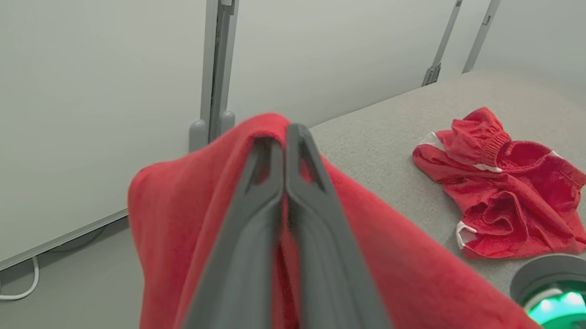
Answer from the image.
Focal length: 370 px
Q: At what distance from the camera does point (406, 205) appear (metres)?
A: roughly 0.488 metres
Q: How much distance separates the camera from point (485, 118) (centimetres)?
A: roughly 45.5 centimetres
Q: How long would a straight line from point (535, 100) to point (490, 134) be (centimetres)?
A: roughly 55.3 centimetres
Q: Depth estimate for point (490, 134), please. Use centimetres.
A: roughly 43.3 centimetres
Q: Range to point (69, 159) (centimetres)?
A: roughly 63.3 centimetres
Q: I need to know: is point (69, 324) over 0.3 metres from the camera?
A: yes
